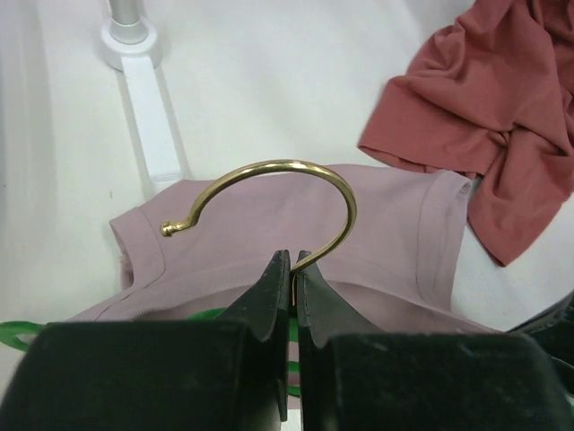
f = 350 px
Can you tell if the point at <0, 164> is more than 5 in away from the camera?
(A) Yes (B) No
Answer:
(A) Yes
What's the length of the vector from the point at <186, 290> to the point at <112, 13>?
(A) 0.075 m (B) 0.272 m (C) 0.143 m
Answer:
(B) 0.272 m
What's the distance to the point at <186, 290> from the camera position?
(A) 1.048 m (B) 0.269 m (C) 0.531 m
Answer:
(B) 0.269 m
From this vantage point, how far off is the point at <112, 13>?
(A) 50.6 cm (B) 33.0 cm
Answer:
(B) 33.0 cm
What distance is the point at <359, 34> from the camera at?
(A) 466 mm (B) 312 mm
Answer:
(A) 466 mm
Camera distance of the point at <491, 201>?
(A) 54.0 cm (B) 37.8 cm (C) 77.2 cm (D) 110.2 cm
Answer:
(B) 37.8 cm
